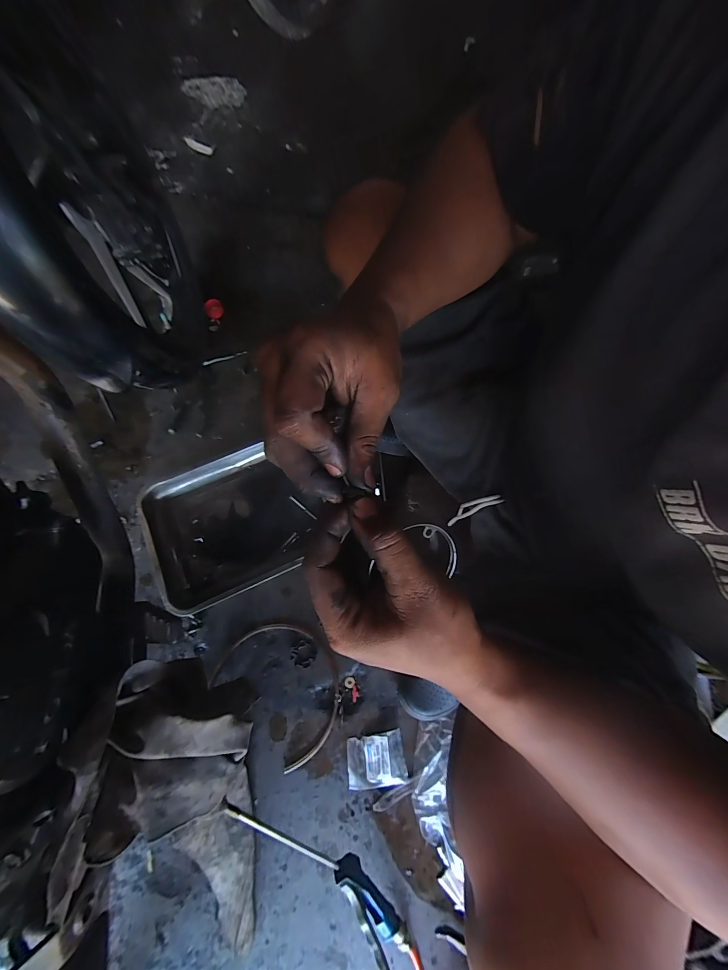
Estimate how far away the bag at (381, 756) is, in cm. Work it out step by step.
Endpoints: (377, 733), (377, 790)
Physical size ~ 9.1 cm
Size in the image = 790 - 733 = 57 px
Focal length ~ 340 px
Distance = focal length * physical size / size in the image = 340 * 9.1 / 57 = 54.3 cm
